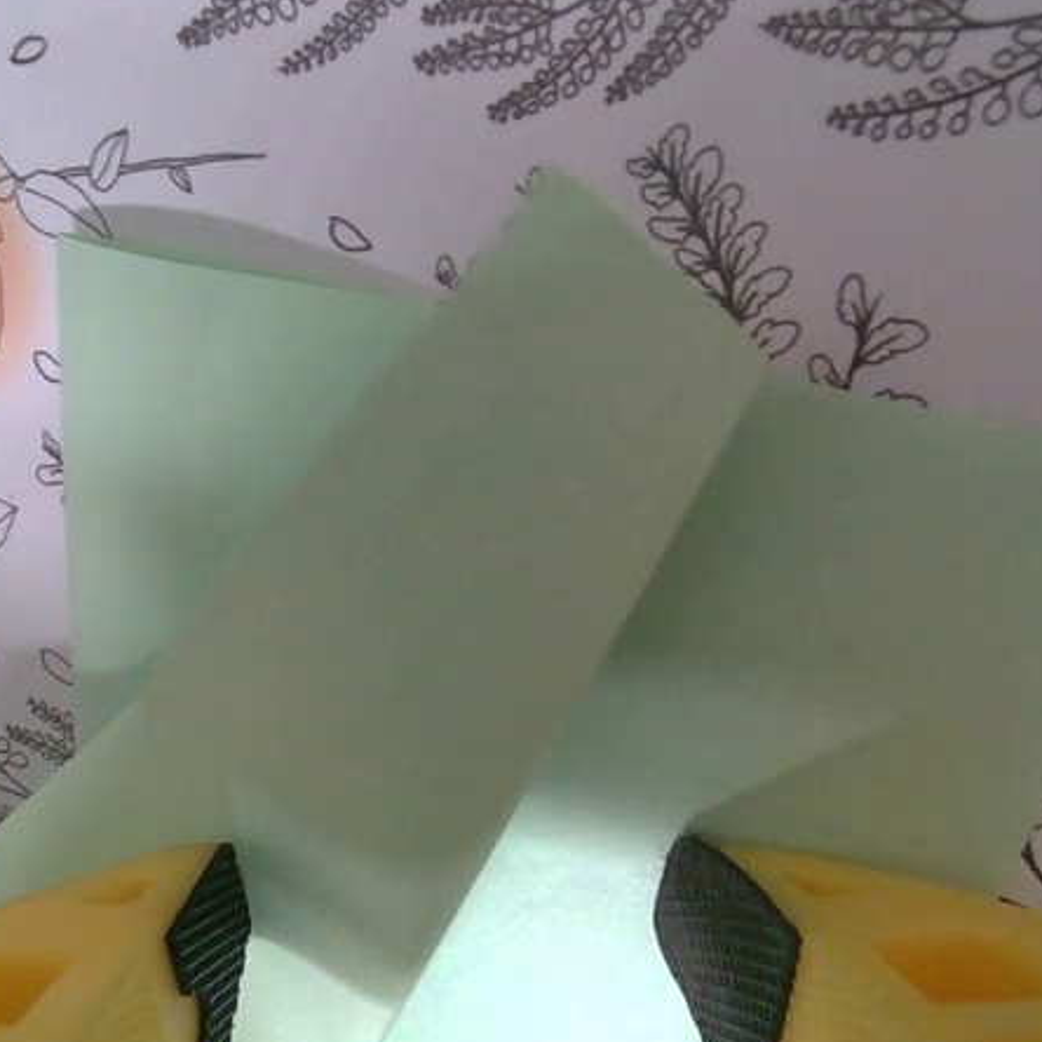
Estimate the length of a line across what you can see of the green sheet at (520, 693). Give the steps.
Physical size ≈ 9.1 cm
Endpoints: (68, 483), (893, 867)
Size in pixels = √((893 - 68)² + (867 - 483)²) = 910 px
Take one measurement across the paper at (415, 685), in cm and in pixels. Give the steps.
Physical size ≈ 3.5 cm
Endpoints: (248, 542), (526, 780)
Size in pixels = √((526 - 248)² + (780 - 542)²) = 366 px
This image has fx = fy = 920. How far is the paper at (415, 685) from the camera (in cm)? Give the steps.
Distance from the camera = focal length · physical size / size in pixels = 920 · 3.5 / 366 = 8.8 cm
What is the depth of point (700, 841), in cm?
8.8
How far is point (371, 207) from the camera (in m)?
0.079
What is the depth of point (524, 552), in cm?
8.0
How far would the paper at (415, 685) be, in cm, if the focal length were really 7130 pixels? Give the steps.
Distance from the camera = focal length · physical size / size in pixels = 7130 · 3.5 / 366 = 68.2 cm
